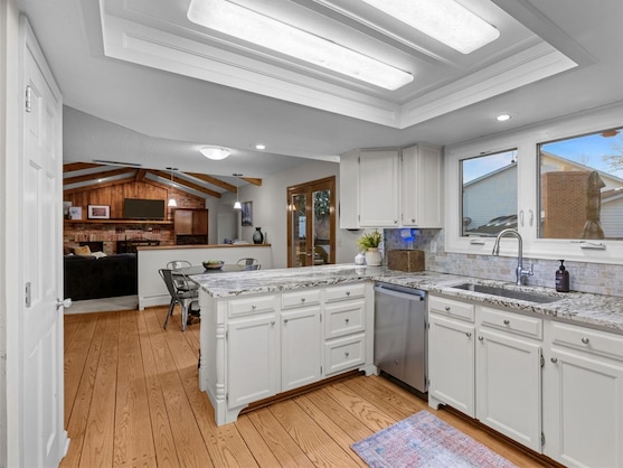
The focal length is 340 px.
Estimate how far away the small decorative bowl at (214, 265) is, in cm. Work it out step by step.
Endpoints: (202, 264), (223, 264)
Real size ≈ 29.8 cm
Size in pixels = 223 - 202 = 21 px
Distance = focal length × real size / size in pixels = 340 × 29.8 / 21 = 482.5 cm
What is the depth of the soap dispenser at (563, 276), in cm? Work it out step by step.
Endpoints: (562, 259), (562, 292)
Real size ≈ 22.0 cm
Size in pixels = 292 - 259 = 33 px
Distance = focal length × real size / size in pixels = 340 × 22.0 / 33 = 226.7 cm
